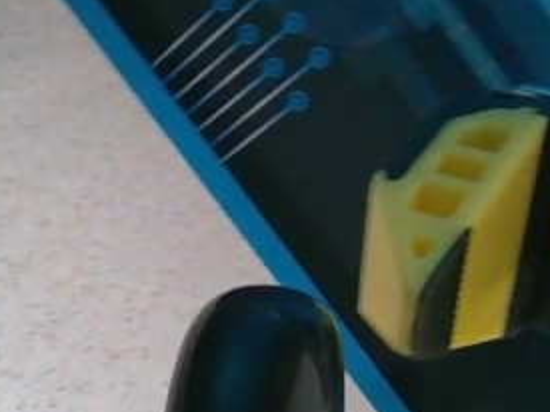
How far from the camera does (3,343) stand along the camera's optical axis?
1.379 feet

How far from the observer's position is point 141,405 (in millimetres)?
475

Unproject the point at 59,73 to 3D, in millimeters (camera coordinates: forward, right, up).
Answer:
(611, -170, 104)

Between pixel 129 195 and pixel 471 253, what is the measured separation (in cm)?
45.4

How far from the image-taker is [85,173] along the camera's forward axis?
56.4 centimetres

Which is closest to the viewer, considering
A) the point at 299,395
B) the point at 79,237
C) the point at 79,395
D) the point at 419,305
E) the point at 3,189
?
the point at 299,395

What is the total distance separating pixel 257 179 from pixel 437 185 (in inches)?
22.77

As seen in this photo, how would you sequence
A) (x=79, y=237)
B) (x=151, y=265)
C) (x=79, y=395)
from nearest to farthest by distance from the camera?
1. (x=79, y=395)
2. (x=79, y=237)
3. (x=151, y=265)

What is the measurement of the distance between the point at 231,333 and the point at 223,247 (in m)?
0.57

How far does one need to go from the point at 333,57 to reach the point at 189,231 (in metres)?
0.20

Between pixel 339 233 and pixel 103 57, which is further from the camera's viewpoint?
pixel 339 233

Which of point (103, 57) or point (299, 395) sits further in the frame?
point (103, 57)

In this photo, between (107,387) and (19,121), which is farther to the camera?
(19,121)

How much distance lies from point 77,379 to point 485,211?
34.0cm

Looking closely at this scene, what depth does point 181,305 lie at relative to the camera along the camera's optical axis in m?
0.56

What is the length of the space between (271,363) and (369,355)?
0.70 metres

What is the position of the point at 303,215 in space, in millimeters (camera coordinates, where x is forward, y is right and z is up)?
(742, 26, -9)

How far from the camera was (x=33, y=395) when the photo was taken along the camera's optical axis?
0.42 m

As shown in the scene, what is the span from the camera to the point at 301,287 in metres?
0.73

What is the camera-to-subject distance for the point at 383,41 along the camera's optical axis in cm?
67.2

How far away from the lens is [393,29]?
667 millimetres

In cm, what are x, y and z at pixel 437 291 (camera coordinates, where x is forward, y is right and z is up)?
(15.4, 3.2, -1.7)

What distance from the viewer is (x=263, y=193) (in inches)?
29.44
